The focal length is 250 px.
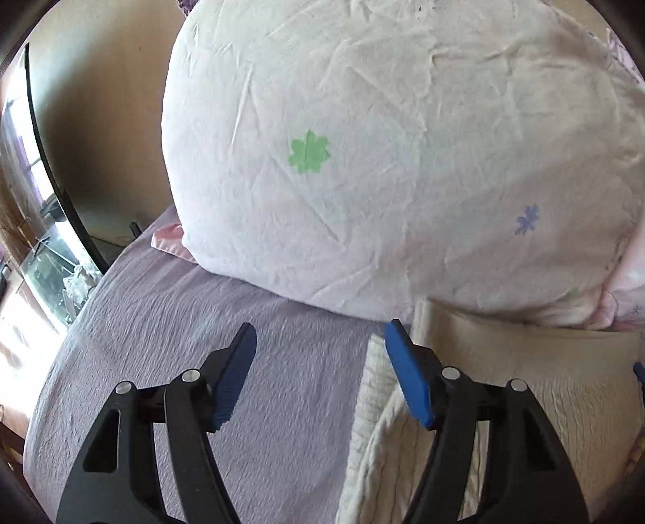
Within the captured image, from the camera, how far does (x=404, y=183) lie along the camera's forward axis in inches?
5.86

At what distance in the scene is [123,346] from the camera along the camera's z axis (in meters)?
0.169

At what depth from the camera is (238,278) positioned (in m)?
0.221

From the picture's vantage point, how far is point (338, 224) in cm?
18.0

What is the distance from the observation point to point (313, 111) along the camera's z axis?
13.7cm

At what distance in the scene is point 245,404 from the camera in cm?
14.8

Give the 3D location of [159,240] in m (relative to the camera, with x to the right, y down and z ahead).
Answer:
(-0.200, -0.032, 0.257)

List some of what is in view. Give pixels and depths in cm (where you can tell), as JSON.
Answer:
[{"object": "lilac bedsheet", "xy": [193, 343], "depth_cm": 17.4}, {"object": "big pale pink pillow", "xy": [383, 161], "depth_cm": 14.4}, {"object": "cream cable-knit sweater", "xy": [571, 416]}, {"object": "beige wall", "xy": [113, 100]}]

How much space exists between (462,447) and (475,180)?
0.494 ft

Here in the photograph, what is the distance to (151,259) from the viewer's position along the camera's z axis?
0.237m

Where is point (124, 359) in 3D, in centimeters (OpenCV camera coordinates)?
(-18.0, 8.5, 16.1)

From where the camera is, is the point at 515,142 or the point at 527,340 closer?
the point at 515,142

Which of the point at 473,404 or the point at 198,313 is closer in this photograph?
the point at 473,404

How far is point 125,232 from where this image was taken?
637 millimetres

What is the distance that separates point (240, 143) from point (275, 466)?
228mm

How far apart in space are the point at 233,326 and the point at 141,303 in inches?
4.40

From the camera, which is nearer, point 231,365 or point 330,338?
point 231,365

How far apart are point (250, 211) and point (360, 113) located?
119mm
